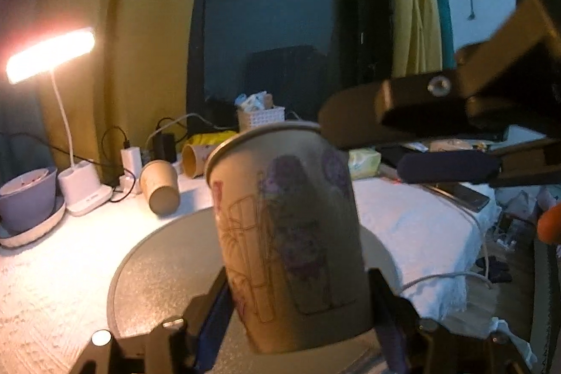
<question>After a horizontal flip of the picture, would the white desk lamp sit further to the right or left than the paper cup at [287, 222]?</question>
<answer>Right.</answer>
<question>Suppose a calibration error shifted a marker from the paper cup to the white desk lamp. In which direction is the shift, right or left?</question>
<answer>Left.</answer>
<question>Dragging both straight at the camera, does the white desk lamp reach it before the paper cup?</question>
<answer>No.</answer>
<question>Adding atmospheric haze in post, where far objects fade toward gray, which of the paper cup or the white desk lamp would fade more toward gray?</question>
<answer>The white desk lamp.</answer>
